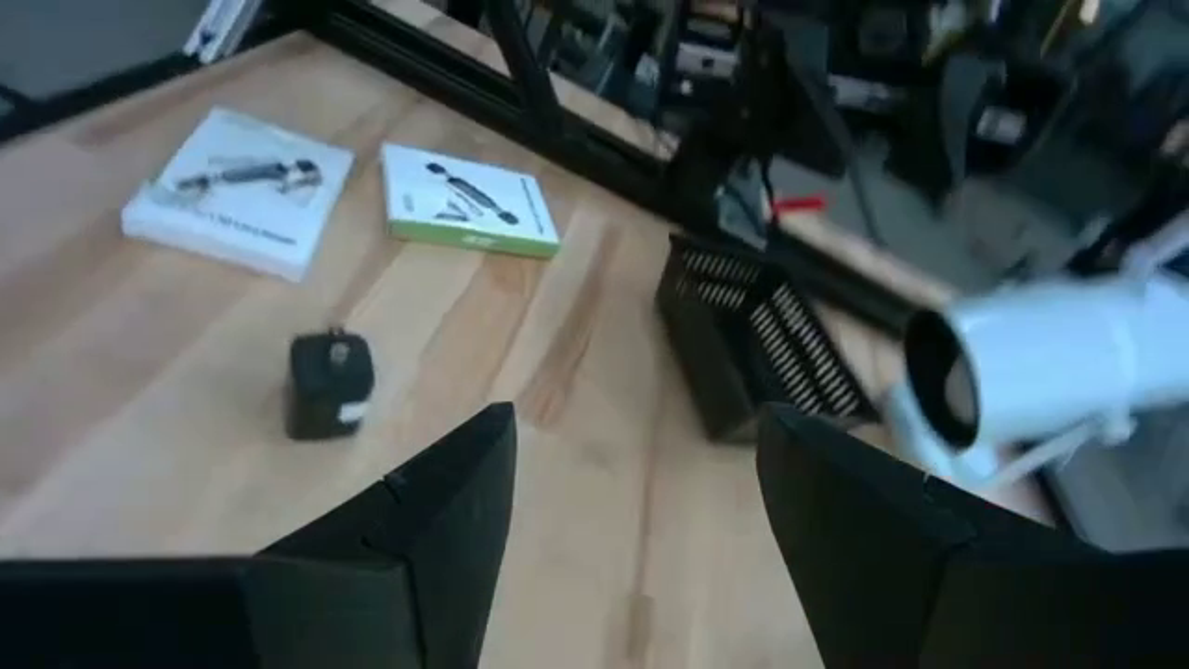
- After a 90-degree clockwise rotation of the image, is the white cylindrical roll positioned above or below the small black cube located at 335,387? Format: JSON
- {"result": "below"}
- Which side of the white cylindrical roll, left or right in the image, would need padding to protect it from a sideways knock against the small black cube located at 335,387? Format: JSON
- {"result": "left"}
